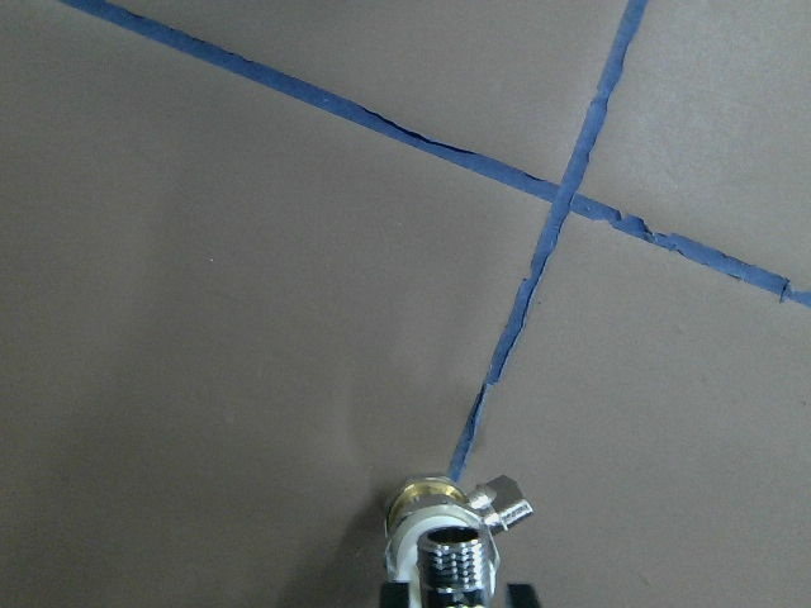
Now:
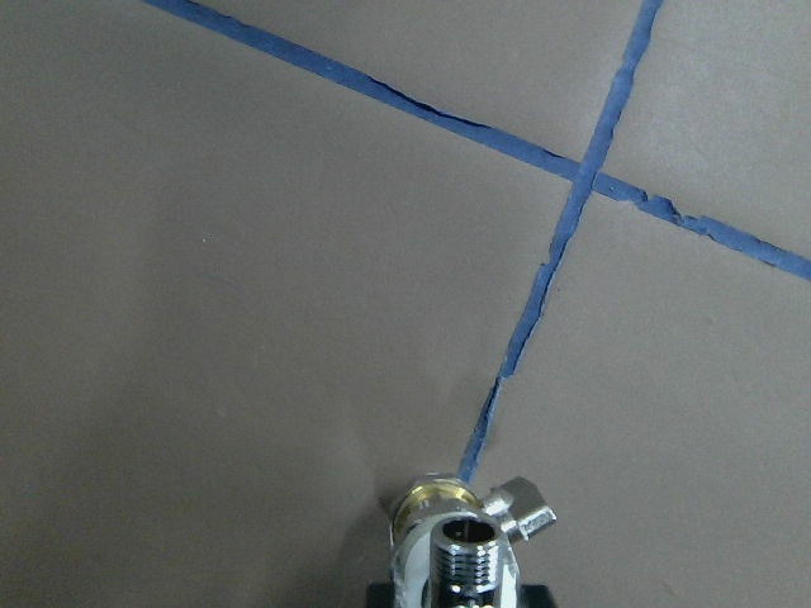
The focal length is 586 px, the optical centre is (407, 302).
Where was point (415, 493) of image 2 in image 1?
[407, 490]
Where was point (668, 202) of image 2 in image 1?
[640, 220]
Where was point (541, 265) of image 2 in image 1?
[523, 280]
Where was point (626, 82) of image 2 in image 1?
[601, 110]
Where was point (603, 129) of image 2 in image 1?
[580, 154]
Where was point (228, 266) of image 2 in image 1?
[234, 284]
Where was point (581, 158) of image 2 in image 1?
[559, 181]
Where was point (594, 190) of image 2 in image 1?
[572, 210]
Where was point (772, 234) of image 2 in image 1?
[737, 250]
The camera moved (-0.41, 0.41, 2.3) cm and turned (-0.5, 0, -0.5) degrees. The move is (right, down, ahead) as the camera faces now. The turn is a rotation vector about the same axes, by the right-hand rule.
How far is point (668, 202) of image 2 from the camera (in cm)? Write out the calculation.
In image 1: (640, 220)
Lens distortion: small
Corrected for the turn = (640, 220) rotated by (0.5, 0, 0.5) degrees = (641, 217)
Disparity in x = 641 − 668 = -27 px
Pixels from centre = 641 − 407 = 234 px
Depth = (focal length × move right − pixels from centre × move ahead) / disparity = (586 × (-0.41) − 234 × 2.3) / (-27) = (-240.26 − 538.2) / (-27) = -778.46 / (-27) = 28.8 cm
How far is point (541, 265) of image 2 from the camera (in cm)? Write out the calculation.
In image 1: (523, 280)
Lens distortion: small
Corrected for the turn = (523, 280) rotated by (0.5, 0, 0.5) degrees = (523, 276)
Disparity in x = 523 − 541 = -18 px
Pixels from centre = 523 − 407 = 116 px
Depth = (focal length × move right − pixels from centre × move ahead) / disparity = (586 × (-0.41) − 116 × 2.3) / (-18) = (-240.26 − 266.8) / (-18) = -507.06 / (-18) = 28.2 cm
